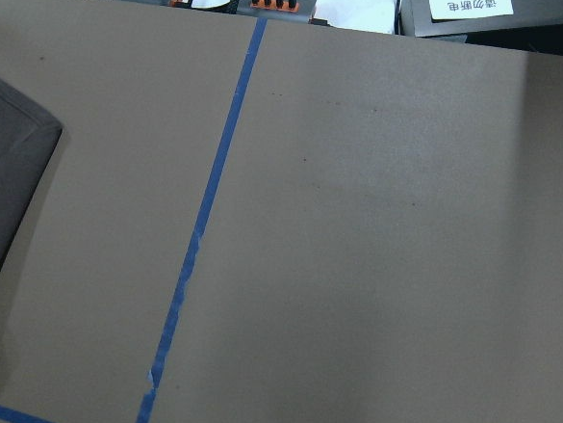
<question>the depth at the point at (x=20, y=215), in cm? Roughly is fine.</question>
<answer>~42 cm</answer>
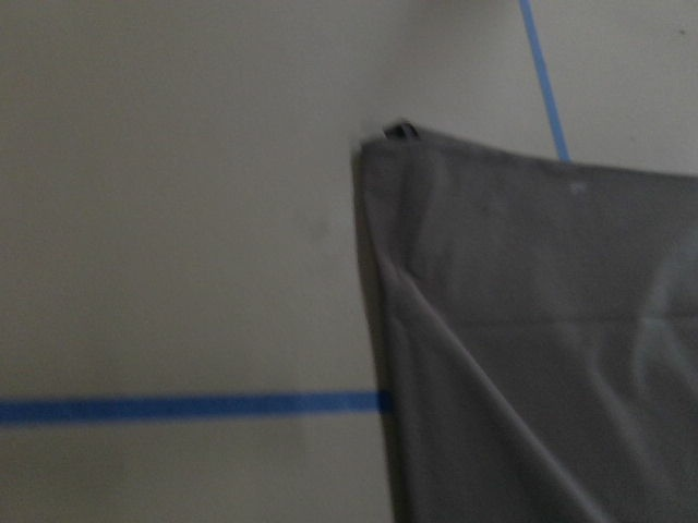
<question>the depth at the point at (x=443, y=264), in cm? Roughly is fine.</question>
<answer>~27 cm</answer>
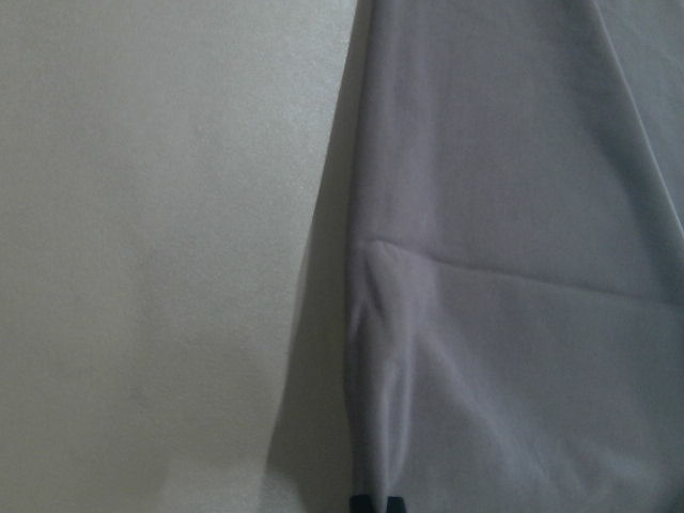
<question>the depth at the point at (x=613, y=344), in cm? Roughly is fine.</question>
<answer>~25 cm</answer>
